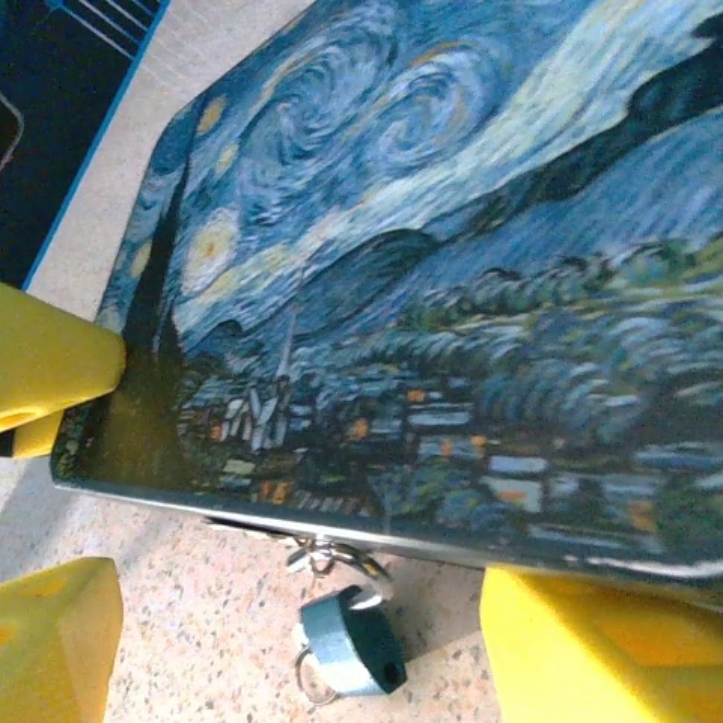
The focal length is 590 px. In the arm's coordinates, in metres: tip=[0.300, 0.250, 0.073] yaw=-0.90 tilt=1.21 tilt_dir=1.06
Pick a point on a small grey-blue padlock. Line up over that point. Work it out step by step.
Small grey-blue padlock: at (353, 640)
Spot straight below the gripper: (300, 586)
Error right in the picture ~ -0.029 m (measured parallel to the ground, though from here the point appears right of the landing spot)
Error up in the picture ~ 0.000 m
Picture right, in the arm's axes = (cos(yaw), sin(yaw)) = (cos(-0.90), sin(-0.90)) = (0.622, -0.783)
Picture up, in the arm's axes = (-sin(yaw), cos(yaw)) = (0.783, 0.622)
Move = error right * picture right + error up * picture up = -0.029 * (0.622, -0.783) + 0.000 * (0.783, 0.622) = (-0.018, 0.023) m
Target = tip + move = (0.300, 0.250) + (-0.018, 0.023) = (0.282, 0.273) m
Length of the move = sqrt((-0.018)**2 + 0.023**2) = 0.029 m
Lined up before moving (within 0.02 m)? 0.029 >= 0.02, so no
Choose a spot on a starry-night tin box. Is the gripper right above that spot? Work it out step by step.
Starry-night tin box: at (455, 288)
Spot straight below the gripper: (300, 586)
Error right in the picture ~ 0.041 m
Error up in the picture ~ 0.029 m
Picture right, in the arm's axes = (cos(yaw), sin(yaw)) = (cos(-0.90), sin(-0.90)) = (0.622, -0.783)
Picture up, in the arm's axes = (-sin(yaw), cos(yaw)) = (0.783, 0.622)
Move = error right * picture right + error up * picture up = 0.041 * (0.622, -0.783) + 0.029 * (0.783, 0.622) = (0.048, -0.014) m
Target = tip + move = (0.300, 0.250) + (0.048, -0.014) = (0.348, 0.236) m
Length of the move = sqrt(0.048**2 + (-0.014)**2) = 0.050 m
Lined up (within 0.02 m)? 0.050 >= 0.02, so no
